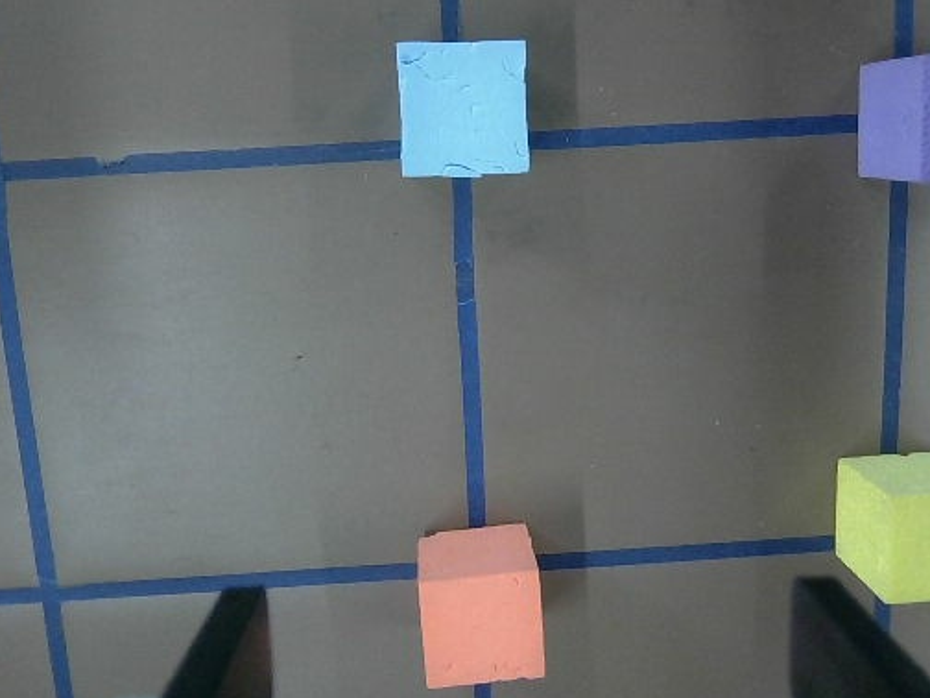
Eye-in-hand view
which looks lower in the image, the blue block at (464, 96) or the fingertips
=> the fingertips
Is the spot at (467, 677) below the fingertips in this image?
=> yes
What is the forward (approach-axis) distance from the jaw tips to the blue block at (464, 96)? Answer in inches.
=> approximately 9.7 in
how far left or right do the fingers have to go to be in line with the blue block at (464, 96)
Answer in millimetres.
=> left: 11 mm
